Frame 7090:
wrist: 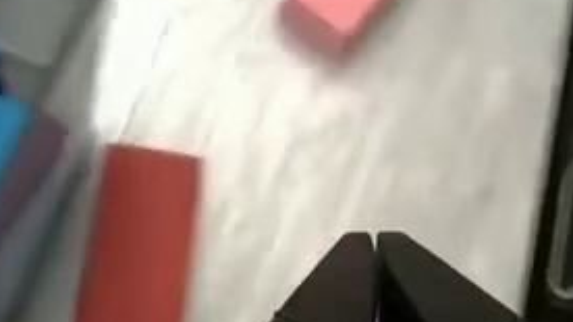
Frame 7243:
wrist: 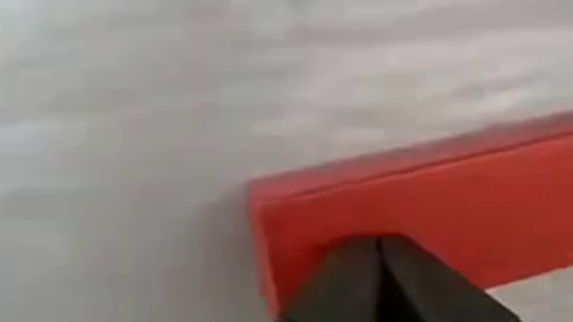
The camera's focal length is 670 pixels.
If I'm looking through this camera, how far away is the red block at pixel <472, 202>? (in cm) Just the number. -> 10.8
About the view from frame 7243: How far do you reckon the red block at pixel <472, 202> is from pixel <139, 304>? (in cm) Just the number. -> 5.9
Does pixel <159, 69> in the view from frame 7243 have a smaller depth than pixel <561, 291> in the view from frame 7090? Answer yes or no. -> Yes.
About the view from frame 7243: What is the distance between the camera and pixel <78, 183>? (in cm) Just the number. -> 11.0
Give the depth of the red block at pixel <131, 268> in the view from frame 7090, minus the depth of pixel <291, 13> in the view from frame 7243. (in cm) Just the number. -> 5.2
